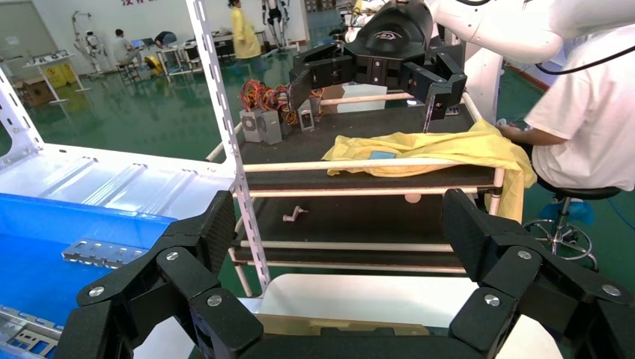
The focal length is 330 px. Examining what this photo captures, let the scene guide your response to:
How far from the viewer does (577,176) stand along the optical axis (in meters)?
1.214

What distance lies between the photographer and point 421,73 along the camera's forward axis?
0.287 metres

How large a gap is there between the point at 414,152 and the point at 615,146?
661mm

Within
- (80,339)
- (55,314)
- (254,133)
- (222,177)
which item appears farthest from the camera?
(254,133)

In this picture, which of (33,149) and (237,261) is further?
(237,261)

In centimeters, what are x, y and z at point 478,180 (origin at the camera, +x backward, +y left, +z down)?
(-107.3, -53.1, -1.0)

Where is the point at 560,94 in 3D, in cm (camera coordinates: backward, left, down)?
(-109.4, -82.1, -30.2)

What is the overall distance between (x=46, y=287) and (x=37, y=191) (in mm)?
315

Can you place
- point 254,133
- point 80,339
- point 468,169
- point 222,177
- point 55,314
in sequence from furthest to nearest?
point 254,133 > point 468,169 > point 222,177 > point 55,314 > point 80,339

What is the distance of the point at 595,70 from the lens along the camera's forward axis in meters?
1.012

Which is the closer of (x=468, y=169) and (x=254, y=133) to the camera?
(x=468, y=169)

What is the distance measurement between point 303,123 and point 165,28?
563.7cm

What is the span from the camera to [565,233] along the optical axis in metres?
1.766

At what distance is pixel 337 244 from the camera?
4.493 ft

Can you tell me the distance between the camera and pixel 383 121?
1.604 m

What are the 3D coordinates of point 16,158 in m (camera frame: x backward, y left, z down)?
(-0.744, 0.696, -0.057)

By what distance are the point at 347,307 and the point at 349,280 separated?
0.072 m

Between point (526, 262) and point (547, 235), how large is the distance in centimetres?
214.8

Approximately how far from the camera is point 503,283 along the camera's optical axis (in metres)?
0.092

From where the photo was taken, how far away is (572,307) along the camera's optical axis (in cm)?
9.5

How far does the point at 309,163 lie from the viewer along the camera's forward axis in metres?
1.154

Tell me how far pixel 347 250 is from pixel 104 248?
103.2 centimetres
